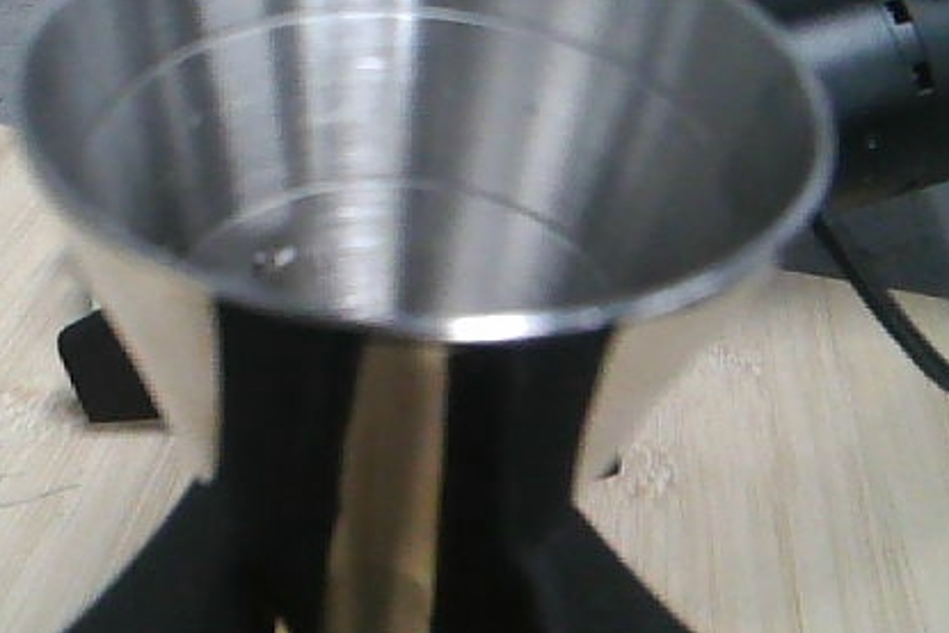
1. Sideways distance, fingertips to the shiny steel hourglass cup located at [421, 113] (cm)?
For the shiny steel hourglass cup located at [421, 113]: 0.4 cm right.
2. Vertically, in the gripper's view, how far is the shiny steel hourglass cup located at [421, 113] from the jaws' center line (cm)?
Moving 4.5 cm up aligns it.
